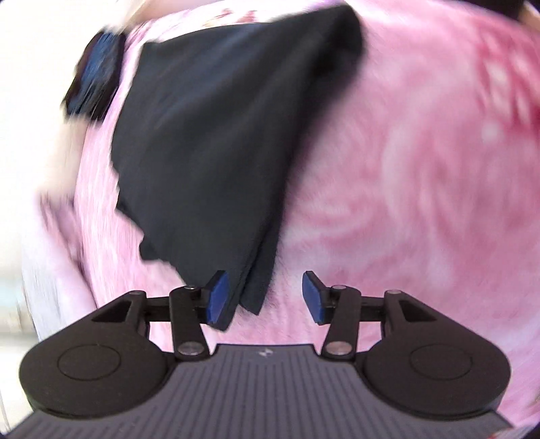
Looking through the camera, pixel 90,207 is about 75.6 centimeters away.
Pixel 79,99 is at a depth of 58.5 centimeters.
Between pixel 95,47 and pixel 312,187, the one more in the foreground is pixel 312,187.
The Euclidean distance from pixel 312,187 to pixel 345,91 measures 8.7 centimeters.
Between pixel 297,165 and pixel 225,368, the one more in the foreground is pixel 225,368.
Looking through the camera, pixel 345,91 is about 18.1 centimeters away.
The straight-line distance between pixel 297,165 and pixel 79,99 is 80.9 centimeters.
